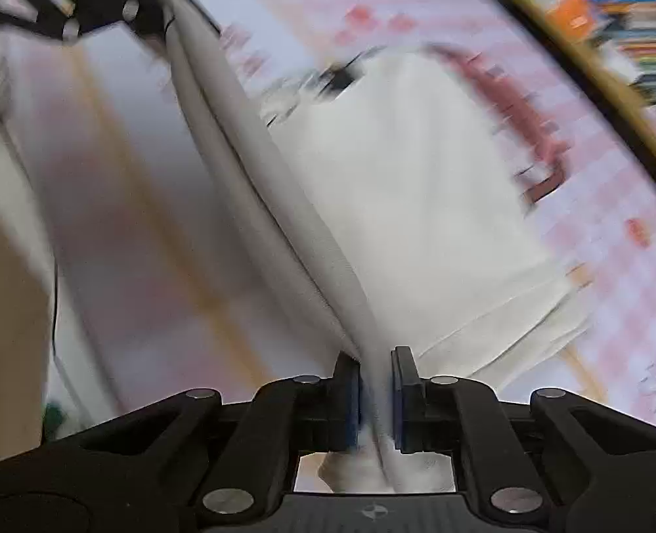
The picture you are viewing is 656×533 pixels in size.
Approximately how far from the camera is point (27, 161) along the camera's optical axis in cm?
25.9

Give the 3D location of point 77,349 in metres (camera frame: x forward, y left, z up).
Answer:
(0.221, 0.126, -0.042)

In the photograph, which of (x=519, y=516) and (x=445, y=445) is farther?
(x=445, y=445)

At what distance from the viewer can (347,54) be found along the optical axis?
40.3 centimetres

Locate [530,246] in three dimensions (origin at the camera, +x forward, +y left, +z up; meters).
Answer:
(0.346, -0.152, 0.014)

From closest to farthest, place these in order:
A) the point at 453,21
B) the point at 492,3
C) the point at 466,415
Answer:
the point at 466,415 → the point at 453,21 → the point at 492,3

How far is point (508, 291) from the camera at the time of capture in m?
0.308

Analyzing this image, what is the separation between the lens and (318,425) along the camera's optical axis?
0.302ft

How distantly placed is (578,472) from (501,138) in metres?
0.407

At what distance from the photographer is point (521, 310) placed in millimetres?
299

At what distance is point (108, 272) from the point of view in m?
0.248

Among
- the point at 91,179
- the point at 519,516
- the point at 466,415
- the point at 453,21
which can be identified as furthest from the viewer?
the point at 453,21

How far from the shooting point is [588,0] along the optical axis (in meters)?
0.540

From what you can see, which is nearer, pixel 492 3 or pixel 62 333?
pixel 62 333

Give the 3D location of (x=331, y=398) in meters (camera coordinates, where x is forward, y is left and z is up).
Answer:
(0.099, 0.000, -0.027)

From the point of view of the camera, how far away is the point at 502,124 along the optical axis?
43.0 cm

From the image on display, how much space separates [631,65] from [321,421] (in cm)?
64.1

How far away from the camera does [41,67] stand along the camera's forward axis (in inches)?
11.54

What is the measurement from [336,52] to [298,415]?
0.374m

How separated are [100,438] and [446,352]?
22.1 cm

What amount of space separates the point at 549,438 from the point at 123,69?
0.351m

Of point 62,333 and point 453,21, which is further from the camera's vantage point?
point 453,21

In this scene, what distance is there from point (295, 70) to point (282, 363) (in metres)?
0.235
